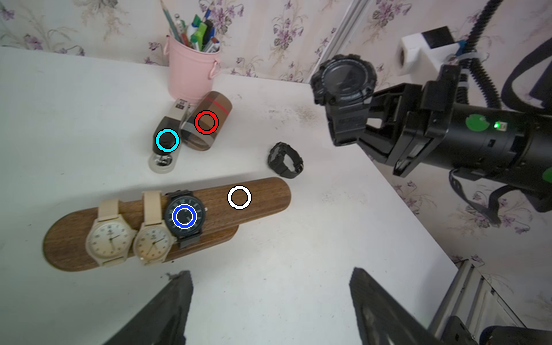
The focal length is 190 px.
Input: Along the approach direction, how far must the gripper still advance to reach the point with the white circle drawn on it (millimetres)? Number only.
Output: 145
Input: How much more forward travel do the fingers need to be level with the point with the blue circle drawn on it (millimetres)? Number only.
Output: 99
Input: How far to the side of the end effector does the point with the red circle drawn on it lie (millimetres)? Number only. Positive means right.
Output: -126
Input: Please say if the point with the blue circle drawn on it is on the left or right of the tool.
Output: left
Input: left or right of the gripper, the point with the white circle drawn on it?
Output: left
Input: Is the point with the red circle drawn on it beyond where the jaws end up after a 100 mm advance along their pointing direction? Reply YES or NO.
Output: YES
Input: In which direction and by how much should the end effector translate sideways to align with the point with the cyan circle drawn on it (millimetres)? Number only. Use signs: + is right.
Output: -154
